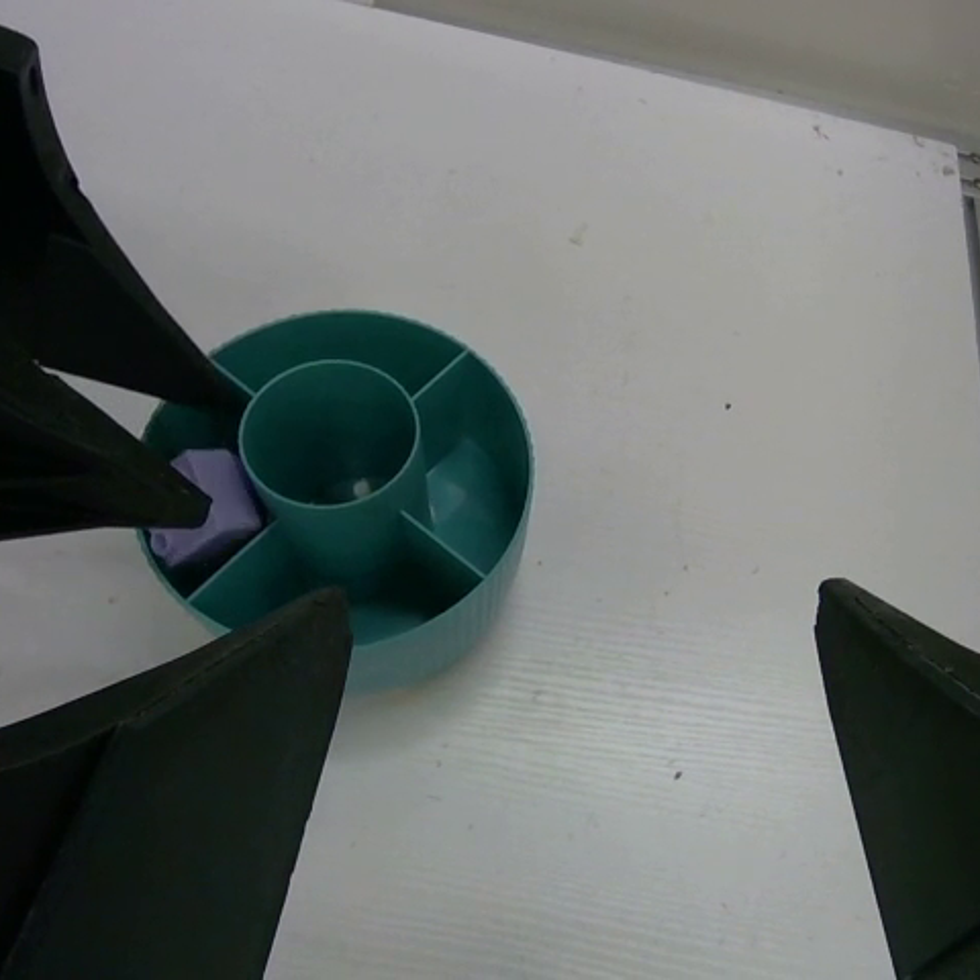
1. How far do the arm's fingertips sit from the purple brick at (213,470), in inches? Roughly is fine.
8
